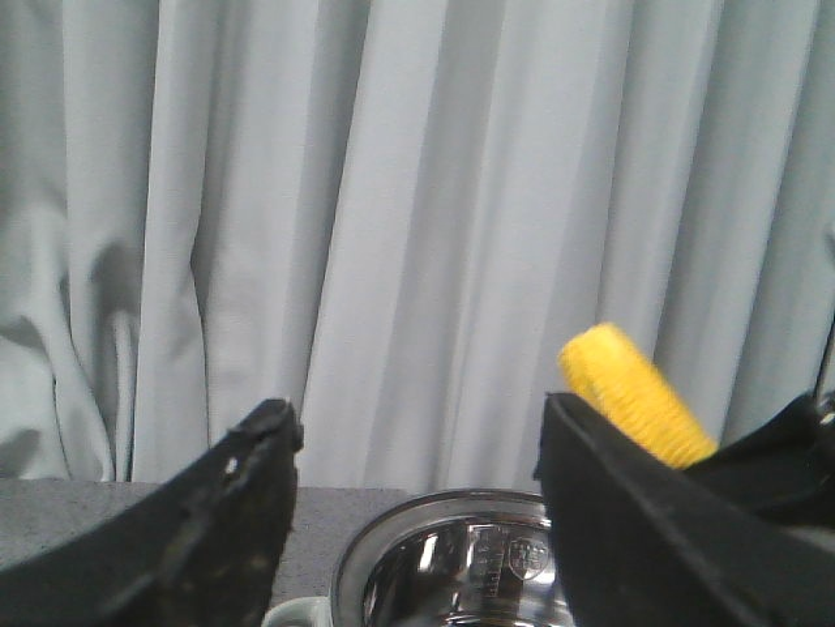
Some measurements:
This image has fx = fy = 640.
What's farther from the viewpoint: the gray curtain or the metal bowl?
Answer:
The gray curtain
